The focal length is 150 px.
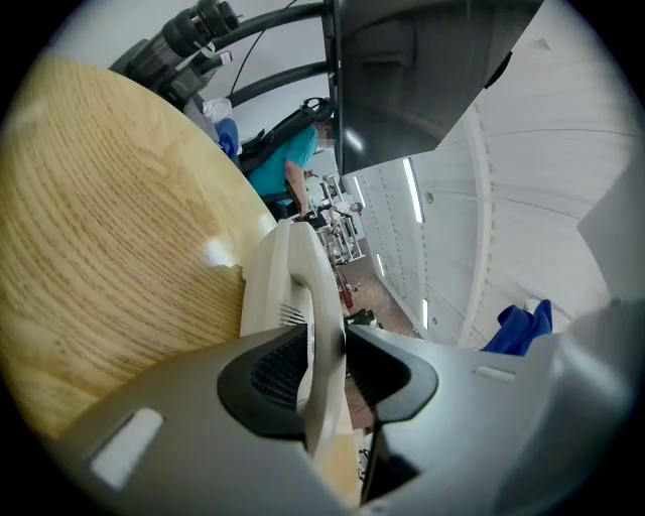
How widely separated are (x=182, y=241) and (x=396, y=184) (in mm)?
4251

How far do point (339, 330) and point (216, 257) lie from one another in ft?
0.388

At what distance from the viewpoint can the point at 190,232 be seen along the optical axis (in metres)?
0.098

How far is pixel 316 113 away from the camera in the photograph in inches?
27.08

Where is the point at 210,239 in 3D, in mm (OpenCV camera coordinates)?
(-103, -12, 118)

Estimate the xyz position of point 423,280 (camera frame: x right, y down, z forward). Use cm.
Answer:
(273.6, 77.1, 373.7)

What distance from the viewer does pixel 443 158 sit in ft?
5.863

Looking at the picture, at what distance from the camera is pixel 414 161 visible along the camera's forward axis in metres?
2.462

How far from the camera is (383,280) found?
16.736 feet

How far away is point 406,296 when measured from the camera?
4.998 meters

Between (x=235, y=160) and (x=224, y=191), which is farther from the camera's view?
(x=235, y=160)

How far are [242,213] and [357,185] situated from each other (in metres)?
5.392

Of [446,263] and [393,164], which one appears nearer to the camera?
[446,263]

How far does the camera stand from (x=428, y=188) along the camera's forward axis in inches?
96.21

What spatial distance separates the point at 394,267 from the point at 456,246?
2.937 meters

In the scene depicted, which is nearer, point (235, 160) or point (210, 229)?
point (210, 229)

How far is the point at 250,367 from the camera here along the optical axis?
0.167 ft
